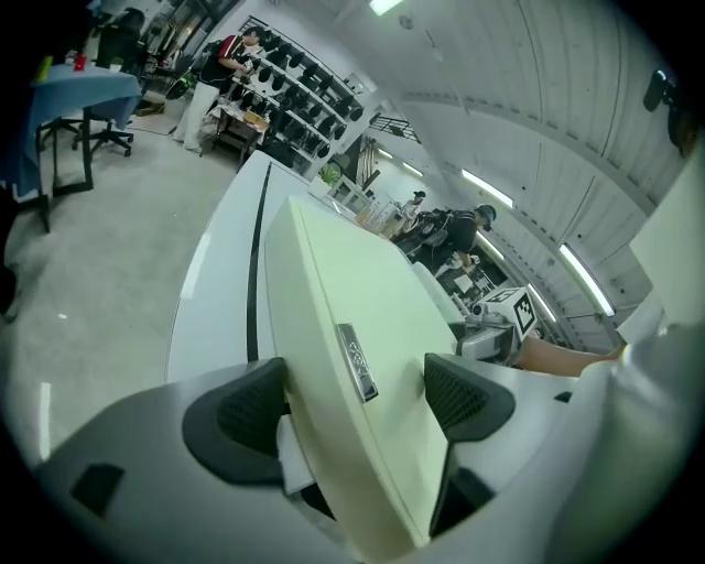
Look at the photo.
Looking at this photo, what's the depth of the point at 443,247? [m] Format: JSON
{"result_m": 1.449}
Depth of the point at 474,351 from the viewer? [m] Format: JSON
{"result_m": 0.165}
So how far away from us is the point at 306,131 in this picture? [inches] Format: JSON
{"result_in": 81.6}
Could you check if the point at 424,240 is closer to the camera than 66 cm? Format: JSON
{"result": false}
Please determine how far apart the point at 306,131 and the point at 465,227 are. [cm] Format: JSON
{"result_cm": 266.5}
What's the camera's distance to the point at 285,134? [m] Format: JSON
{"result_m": 2.023}
